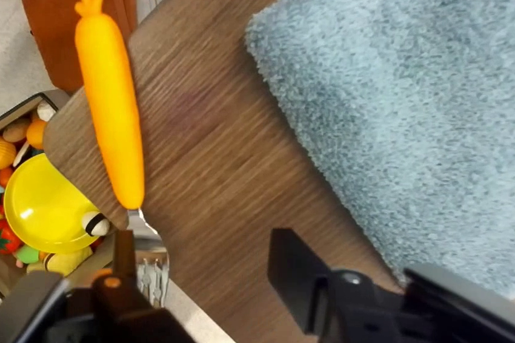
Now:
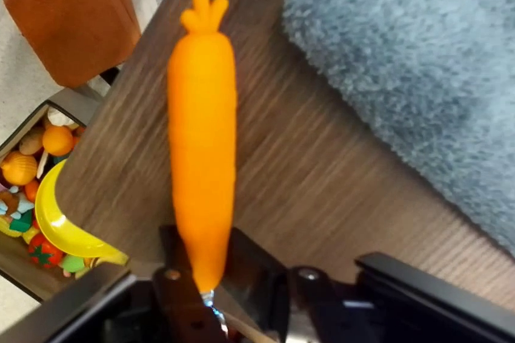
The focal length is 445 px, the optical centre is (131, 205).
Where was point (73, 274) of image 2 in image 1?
[25, 265]
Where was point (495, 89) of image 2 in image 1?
[379, 117]
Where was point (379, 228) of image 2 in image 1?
[291, 220]
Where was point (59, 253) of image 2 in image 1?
[17, 241]
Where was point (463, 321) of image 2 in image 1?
on the gripper
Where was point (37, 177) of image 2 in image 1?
[13, 165]
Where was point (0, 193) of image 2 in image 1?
out of view
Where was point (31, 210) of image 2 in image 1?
[0, 194]
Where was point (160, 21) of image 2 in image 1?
[156, 16]
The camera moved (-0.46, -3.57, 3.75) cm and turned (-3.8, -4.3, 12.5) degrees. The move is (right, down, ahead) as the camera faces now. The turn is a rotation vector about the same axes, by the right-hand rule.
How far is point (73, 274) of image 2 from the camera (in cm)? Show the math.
In image 1: (25, 265)
Lens distortion: small
With the camera's turn undone = (25, 265) rotated by (3.8, 4.3, -12.5) degrees = (72, 252)
Parallax in y = 252 - 274 = -22 px
Pixels from centre = 252 - 205 = 47 px
Depth = (focal length × move down - pixels from centre × move ahead) / parallax = (445 × (-3.57) - 47 × 3.75) / (-22) = (-1588.65 - 176.25) / (-22) = -1764.9 / (-22) = 80.2 cm
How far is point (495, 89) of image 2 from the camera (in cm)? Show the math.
In image 1: (379, 117)
Lens distortion: small
With the camera's turn undone = (379, 117) rotated by (3.8, 4.3, -12.5) degrees = (400, 22)
Parallax in x = 400 - 495 = -95 px
Pixels from centre = 400 - 131 = 269 px
Depth = (focal length × move right - pixels from centre × move ahead) / parallax = (445 × (-0.46) - 269 × 3.75) / (-95) = (-204.7 - 1008.75) / (-95) = -1213.45 / (-95) = 12.8 cm
